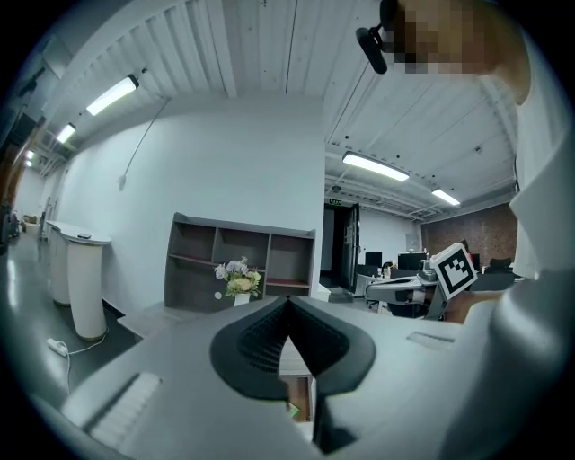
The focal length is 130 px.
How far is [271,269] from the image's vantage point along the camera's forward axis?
2.685 ft

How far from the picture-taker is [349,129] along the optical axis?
1.533m

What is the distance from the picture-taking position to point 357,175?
8.222 feet

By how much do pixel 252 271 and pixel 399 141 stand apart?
251.5cm

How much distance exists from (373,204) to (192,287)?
419.2 centimetres

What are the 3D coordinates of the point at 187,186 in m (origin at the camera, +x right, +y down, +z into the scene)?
(-0.758, -0.326, 0.860)

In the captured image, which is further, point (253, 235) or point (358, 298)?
point (358, 298)

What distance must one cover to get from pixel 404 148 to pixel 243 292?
2.751 metres

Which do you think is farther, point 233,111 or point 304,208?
point 233,111

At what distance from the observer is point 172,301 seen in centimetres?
66.0

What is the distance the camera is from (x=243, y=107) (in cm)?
103.4

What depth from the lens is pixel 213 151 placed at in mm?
925

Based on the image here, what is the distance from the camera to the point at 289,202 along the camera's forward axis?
910 mm

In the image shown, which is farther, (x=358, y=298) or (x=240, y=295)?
(x=358, y=298)

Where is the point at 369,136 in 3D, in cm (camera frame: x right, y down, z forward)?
(117.4, -135.0, 155.6)

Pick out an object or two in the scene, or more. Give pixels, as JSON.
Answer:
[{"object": "drawer", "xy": [297, 394]}]

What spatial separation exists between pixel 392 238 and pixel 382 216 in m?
0.746

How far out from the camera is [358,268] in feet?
10.020
